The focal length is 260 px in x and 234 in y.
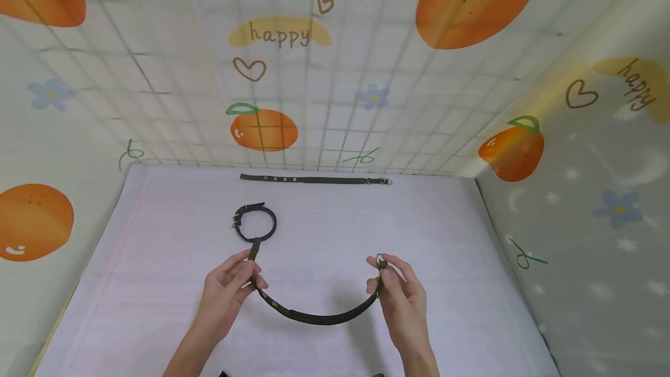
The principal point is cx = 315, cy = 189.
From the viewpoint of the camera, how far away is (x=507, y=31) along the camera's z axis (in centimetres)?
39.5

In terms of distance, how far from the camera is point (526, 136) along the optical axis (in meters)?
0.584

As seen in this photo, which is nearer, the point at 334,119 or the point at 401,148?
the point at 334,119

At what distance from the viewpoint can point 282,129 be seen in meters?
0.611

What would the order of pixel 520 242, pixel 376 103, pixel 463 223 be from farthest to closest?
pixel 463 223 > pixel 520 242 > pixel 376 103

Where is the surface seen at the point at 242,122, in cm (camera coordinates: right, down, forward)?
(-16.4, -16.8, 58.4)

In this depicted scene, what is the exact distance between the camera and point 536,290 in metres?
0.568

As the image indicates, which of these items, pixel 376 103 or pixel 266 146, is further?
pixel 266 146

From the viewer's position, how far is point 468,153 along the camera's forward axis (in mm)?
687

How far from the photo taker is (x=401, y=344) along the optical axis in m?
0.384

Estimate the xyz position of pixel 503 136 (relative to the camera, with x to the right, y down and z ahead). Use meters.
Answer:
(0.449, -0.140, 0.621)

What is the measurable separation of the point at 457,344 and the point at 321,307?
0.301 meters

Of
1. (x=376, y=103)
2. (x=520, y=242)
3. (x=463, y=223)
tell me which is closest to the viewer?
(x=376, y=103)

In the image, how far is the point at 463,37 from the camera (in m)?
0.400

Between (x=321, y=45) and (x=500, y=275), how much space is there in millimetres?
687

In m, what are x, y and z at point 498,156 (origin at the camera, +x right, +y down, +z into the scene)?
(0.468, -0.091, 0.664)

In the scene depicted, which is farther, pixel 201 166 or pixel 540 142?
pixel 201 166

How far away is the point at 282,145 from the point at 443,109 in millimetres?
380

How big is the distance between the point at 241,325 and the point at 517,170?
73.7cm

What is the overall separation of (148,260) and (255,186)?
1.033 ft

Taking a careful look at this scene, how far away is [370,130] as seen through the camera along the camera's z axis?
605 millimetres

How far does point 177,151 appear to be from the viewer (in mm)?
709

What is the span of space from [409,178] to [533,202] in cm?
29.7
